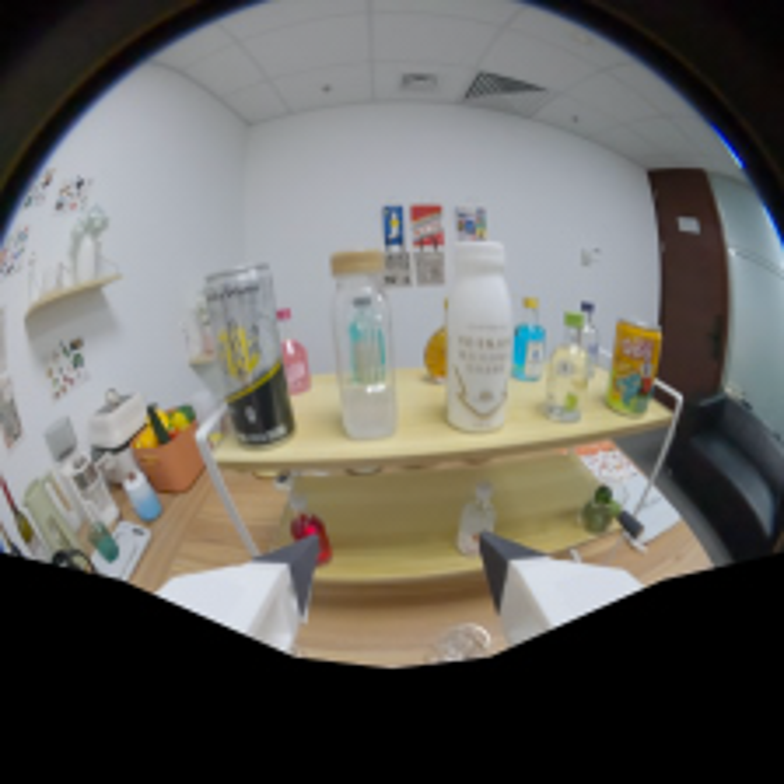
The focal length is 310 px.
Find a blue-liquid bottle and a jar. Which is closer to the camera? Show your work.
Blue-liquid bottle: at (530, 355), depth ≈ 32.5 cm
Jar: at (362, 306), depth ≈ 20.6 cm
Compare the depths: 20.6 < 32.5
Closer: jar
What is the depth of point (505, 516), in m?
0.363
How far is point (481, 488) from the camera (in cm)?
28.3
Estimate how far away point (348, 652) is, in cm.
31.3
